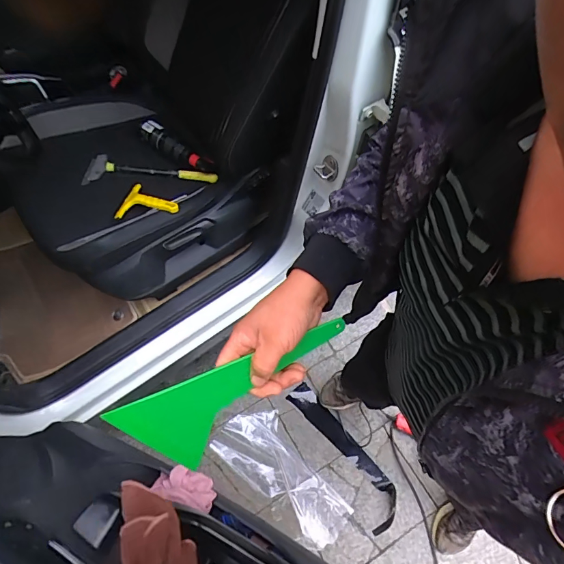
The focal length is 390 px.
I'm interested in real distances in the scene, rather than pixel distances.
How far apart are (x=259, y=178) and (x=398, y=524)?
47.56 inches

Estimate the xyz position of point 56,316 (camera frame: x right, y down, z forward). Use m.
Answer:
(-0.757, 0.116, 1.315)

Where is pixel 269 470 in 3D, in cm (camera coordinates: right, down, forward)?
(-4.4, 65.8, 136.8)

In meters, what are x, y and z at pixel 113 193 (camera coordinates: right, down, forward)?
(-0.469, -0.246, 1.092)

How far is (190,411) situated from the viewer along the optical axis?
43.0cm

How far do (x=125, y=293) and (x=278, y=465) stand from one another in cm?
78.9

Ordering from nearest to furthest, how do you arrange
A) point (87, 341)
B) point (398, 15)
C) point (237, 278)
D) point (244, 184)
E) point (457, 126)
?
1. point (457, 126)
2. point (398, 15)
3. point (244, 184)
4. point (237, 278)
5. point (87, 341)

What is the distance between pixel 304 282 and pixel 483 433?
0.223 m

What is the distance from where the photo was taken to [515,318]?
0.234 m

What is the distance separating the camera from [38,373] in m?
1.217

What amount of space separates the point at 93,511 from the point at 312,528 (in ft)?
3.265

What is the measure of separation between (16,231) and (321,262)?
1181mm

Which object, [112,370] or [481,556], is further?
[481,556]

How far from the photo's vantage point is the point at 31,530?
435 mm

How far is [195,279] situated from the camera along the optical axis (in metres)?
1.235

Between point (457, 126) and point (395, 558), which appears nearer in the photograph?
point (457, 126)

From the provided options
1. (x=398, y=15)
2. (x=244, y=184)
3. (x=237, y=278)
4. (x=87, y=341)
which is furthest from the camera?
(x=87, y=341)

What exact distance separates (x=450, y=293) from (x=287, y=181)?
0.706m

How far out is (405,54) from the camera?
0.275 metres

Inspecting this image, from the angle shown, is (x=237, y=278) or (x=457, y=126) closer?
(x=457, y=126)

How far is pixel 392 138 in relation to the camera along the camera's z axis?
29.8cm

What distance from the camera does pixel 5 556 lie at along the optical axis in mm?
395

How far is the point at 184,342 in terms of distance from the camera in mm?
1210
